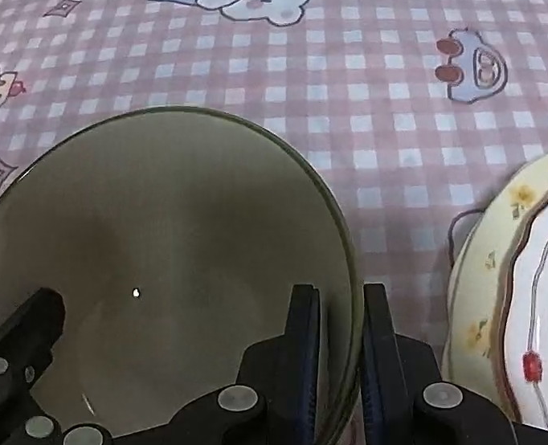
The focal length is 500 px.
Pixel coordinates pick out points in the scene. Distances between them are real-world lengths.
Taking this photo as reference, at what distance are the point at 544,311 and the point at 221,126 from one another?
13.5cm

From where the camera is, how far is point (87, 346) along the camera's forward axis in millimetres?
168

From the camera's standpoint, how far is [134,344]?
0.172 m

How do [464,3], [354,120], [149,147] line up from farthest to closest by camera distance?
[464,3], [354,120], [149,147]

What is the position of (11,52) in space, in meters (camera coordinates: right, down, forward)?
(-0.209, -0.125, 0.331)

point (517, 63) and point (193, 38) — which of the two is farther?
point (193, 38)

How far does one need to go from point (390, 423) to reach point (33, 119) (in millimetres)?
299

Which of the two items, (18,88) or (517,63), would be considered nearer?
(517,63)

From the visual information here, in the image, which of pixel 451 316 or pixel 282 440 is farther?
pixel 451 316

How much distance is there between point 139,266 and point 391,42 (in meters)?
0.216

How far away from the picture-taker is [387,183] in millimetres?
247

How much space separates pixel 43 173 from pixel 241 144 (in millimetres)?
67

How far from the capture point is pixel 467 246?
18.6cm

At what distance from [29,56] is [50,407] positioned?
0.279 meters

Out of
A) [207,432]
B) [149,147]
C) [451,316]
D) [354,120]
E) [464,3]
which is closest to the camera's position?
[207,432]

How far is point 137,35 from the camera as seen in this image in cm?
32.0

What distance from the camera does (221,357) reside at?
16.6 cm

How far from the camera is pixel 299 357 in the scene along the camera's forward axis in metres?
0.094

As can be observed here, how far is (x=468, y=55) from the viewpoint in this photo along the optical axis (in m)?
0.284

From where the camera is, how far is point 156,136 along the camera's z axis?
5.97 inches

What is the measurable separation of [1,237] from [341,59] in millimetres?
222

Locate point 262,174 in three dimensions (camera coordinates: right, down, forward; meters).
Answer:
(-0.003, -0.014, 0.143)

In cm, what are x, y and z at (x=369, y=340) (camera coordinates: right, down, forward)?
(1.9, 2.4, 9.8)
